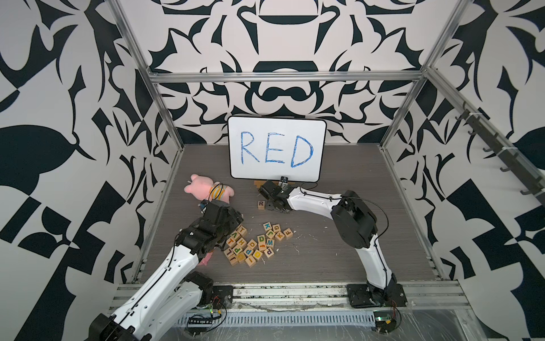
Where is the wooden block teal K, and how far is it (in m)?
(267, 226), 0.898 m
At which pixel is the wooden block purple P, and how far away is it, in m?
(268, 252), 0.830 m
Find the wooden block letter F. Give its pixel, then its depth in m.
(288, 232), 0.878 m
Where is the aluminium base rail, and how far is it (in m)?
(333, 298), 0.764 m
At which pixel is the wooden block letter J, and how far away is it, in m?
(270, 234), 0.877 m
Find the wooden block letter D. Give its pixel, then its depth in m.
(261, 239), 0.862 m
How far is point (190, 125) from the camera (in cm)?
116.4
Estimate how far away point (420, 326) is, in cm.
70.7
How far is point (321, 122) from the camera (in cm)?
89.3
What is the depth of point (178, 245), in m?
0.53
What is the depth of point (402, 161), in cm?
113.0
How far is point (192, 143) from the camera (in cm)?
126.0
